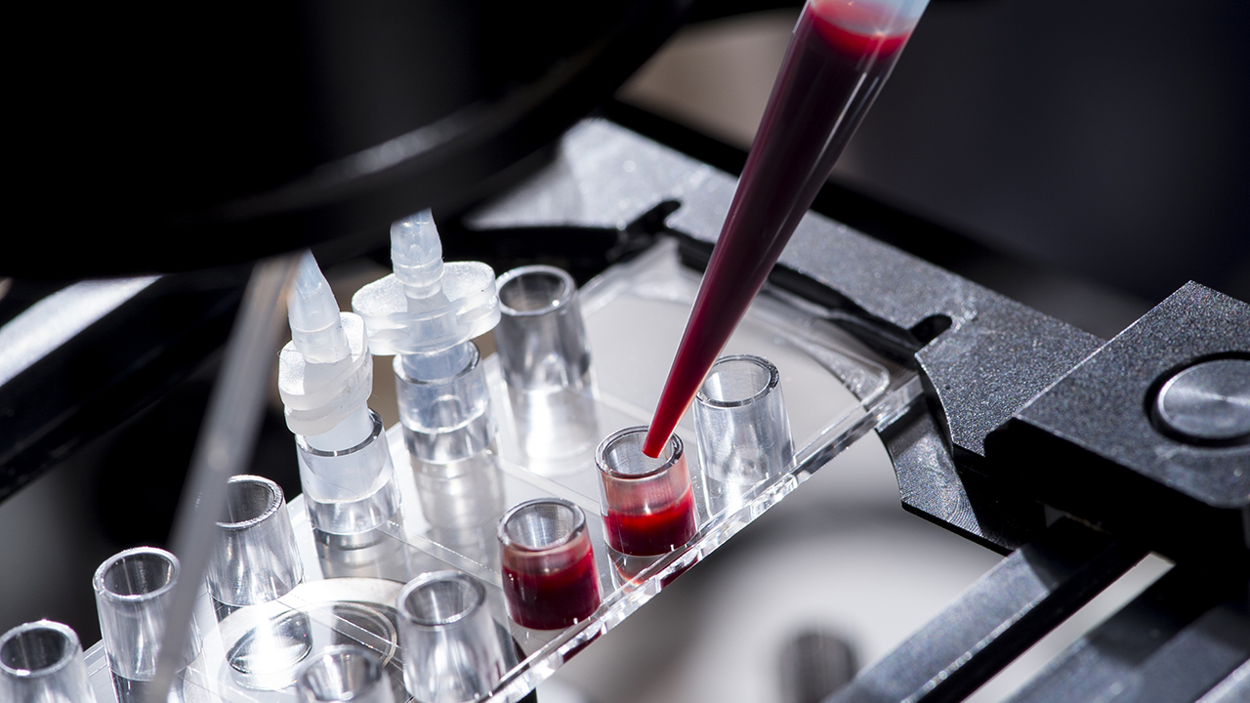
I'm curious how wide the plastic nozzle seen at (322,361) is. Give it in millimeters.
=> About 5 mm.
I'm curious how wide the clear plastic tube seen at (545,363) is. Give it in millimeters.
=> About 6 mm.
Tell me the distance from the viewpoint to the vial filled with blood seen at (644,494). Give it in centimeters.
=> About 12.5 cm.
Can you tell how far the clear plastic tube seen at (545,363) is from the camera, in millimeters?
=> About 142 mm.
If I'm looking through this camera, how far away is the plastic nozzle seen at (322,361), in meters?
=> About 0.121 m.
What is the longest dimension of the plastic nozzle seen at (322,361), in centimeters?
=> About 1.2 cm.
